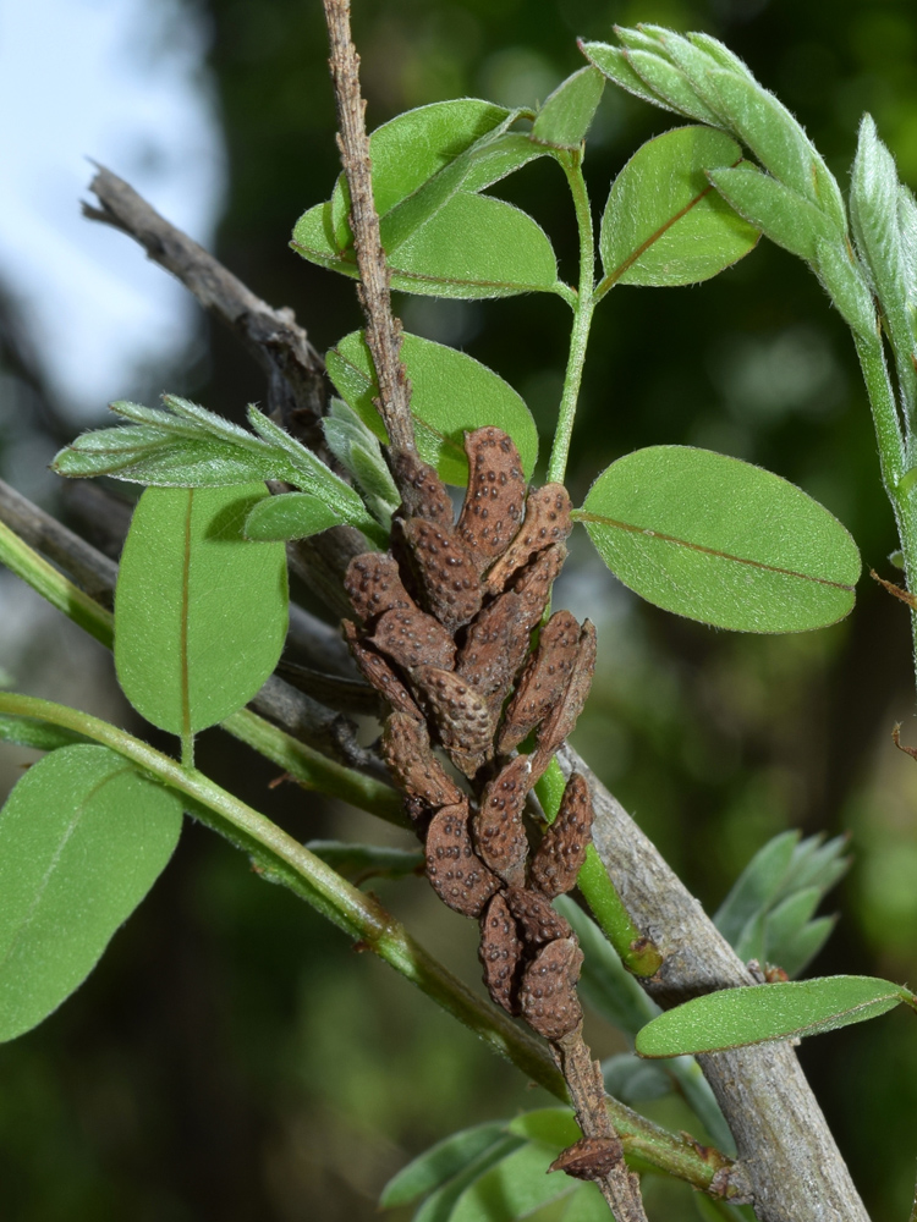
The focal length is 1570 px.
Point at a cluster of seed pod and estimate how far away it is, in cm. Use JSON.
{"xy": [486, 706], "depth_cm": 8.5}
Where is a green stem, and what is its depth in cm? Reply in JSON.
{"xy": [580, 319], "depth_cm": 9.9}
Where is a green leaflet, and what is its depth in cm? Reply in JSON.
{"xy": [721, 541], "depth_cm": 9.9}
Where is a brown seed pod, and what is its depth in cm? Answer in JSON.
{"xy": [490, 495], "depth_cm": 8.7}
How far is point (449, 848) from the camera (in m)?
0.09
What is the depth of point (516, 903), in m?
0.09
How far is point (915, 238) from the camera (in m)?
0.10
